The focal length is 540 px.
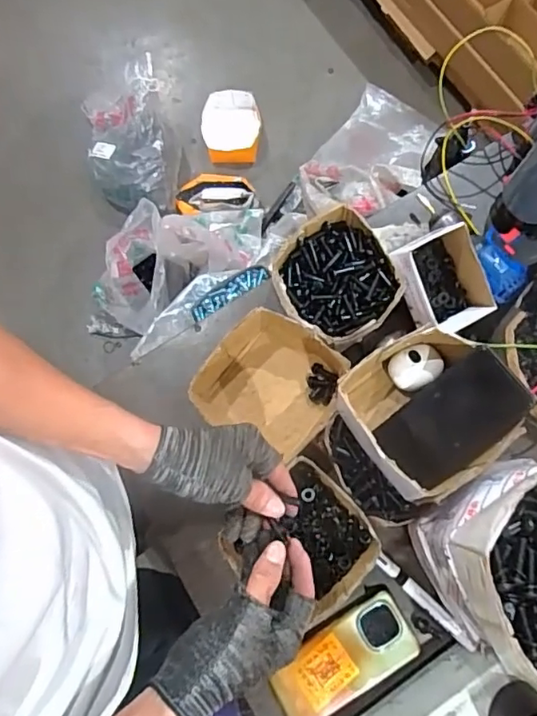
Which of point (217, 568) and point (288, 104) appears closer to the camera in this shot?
point (217, 568)

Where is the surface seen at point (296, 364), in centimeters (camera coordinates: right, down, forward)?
(4.1, 0.3, 70.4)

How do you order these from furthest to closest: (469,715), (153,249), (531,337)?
(153,249) > (531,337) > (469,715)

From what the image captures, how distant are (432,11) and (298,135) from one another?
481mm

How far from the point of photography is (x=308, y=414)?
2.275 feet

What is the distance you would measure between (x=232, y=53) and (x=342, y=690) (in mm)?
1583

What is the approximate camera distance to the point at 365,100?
1.241 meters

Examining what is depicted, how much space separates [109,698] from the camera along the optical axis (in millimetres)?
497

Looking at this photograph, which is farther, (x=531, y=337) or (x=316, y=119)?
(x=316, y=119)

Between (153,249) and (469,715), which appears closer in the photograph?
(469,715)

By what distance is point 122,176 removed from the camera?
134.8 centimetres

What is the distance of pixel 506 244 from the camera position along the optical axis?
2.229 ft

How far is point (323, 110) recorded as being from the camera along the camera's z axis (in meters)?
1.530

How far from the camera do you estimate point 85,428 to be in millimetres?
455

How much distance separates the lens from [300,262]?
674 millimetres

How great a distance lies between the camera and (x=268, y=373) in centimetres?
70.6

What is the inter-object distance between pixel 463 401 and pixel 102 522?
356 millimetres

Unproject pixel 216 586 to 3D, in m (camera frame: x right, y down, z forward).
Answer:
(-0.056, 0.258, 0.655)

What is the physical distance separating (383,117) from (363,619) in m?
1.099

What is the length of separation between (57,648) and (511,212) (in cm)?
66.5

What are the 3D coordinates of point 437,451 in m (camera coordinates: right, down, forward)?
(0.175, 0.091, 0.548)

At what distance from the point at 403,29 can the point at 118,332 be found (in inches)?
45.13

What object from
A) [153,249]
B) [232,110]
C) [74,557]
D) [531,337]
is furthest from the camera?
[232,110]
